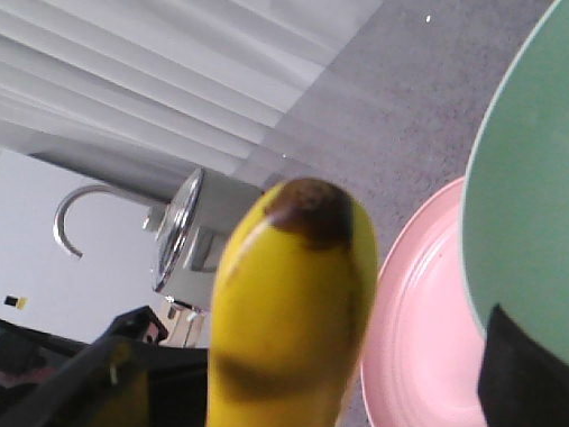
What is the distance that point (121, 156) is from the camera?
1655 millimetres

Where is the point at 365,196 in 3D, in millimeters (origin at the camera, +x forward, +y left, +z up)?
(618, -91, 20)

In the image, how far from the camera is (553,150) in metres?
0.257

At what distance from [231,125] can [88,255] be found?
76.0cm

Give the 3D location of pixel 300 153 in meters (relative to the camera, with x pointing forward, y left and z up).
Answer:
(0.946, -0.027, 0.103)

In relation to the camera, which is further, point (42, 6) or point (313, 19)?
point (42, 6)

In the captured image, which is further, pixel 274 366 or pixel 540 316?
pixel 540 316

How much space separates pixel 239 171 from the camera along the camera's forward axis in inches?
56.97

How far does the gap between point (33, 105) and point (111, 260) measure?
0.542m

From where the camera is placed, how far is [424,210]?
43.0 centimetres

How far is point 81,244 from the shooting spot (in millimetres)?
1766

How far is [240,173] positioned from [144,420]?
4.354ft

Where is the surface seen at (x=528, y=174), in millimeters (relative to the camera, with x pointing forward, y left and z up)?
(257, -114, 18)

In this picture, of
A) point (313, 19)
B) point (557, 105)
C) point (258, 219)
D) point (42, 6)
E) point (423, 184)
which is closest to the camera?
point (258, 219)

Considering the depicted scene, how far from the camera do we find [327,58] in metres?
0.974

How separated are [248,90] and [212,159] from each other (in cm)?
39.1

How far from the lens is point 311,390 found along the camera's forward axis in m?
0.120

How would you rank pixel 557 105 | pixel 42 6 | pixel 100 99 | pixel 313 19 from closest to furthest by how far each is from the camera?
pixel 557 105 → pixel 313 19 → pixel 42 6 → pixel 100 99

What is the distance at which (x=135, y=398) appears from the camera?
11.0 cm

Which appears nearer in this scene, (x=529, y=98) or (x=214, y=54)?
(x=529, y=98)

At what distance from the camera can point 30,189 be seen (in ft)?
5.858

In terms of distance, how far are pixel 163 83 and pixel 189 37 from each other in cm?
20.3

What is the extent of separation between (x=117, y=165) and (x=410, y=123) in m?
1.325
